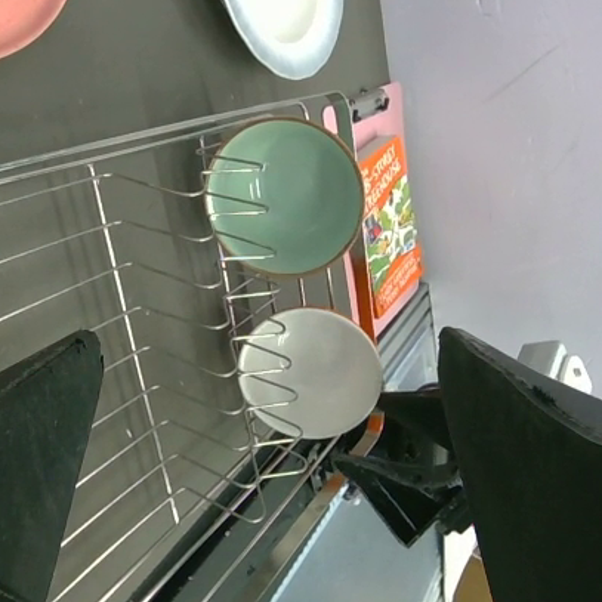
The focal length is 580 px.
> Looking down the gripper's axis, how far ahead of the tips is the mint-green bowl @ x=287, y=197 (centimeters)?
23.8 centimeters
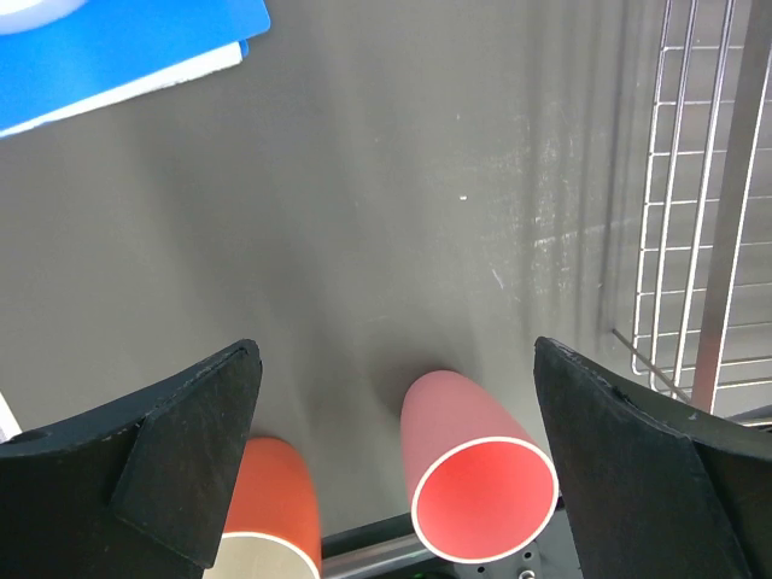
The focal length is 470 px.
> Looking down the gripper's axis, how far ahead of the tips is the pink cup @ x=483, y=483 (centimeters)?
1.4 centimeters
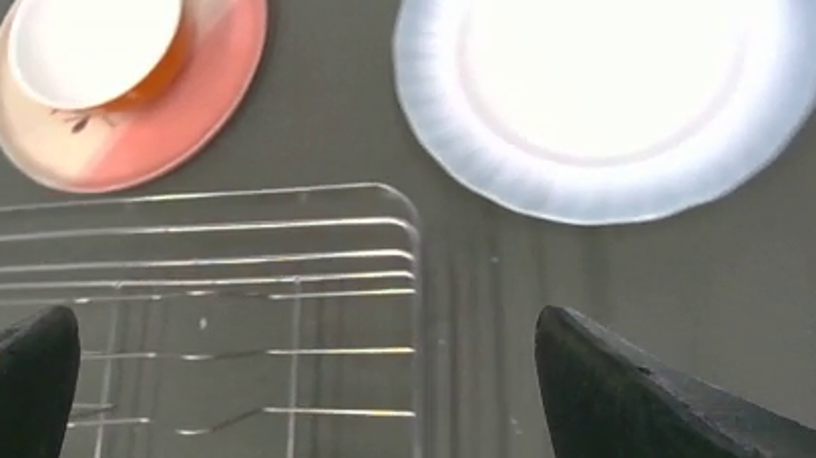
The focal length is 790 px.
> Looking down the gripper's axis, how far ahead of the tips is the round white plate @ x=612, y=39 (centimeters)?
26.0 centimeters
